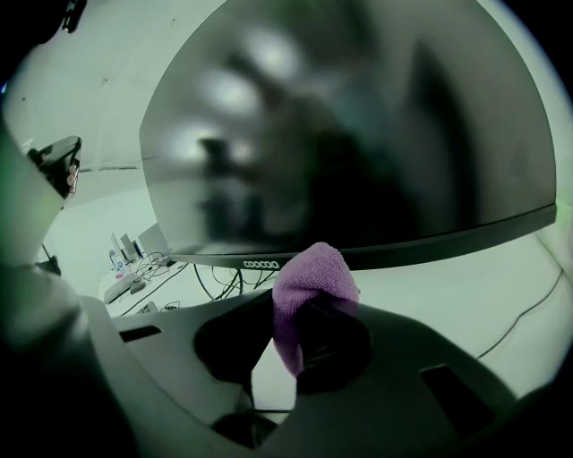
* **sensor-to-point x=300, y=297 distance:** 86 mm
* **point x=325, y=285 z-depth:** 82 mm
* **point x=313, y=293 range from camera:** 87 mm
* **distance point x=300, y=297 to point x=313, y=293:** 10 mm
